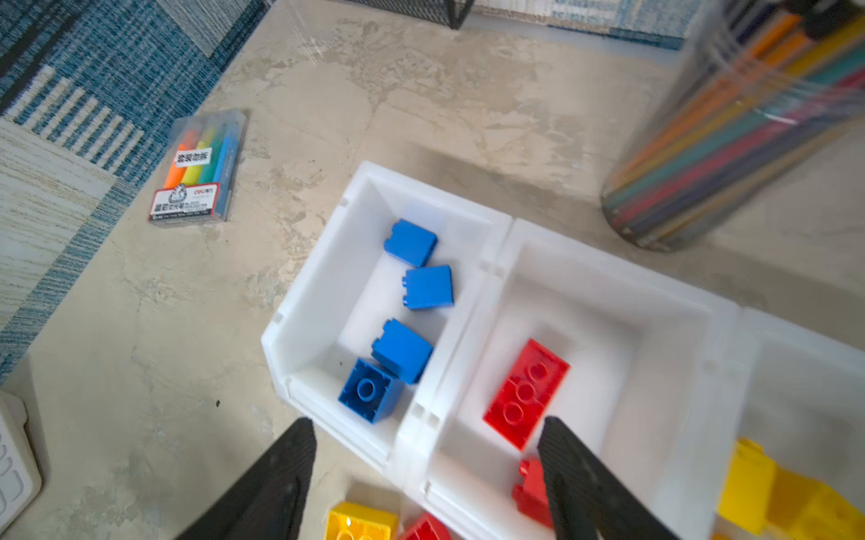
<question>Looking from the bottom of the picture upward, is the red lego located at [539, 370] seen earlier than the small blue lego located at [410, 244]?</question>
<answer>yes</answer>
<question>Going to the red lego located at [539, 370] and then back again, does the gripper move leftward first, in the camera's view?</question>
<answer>no</answer>
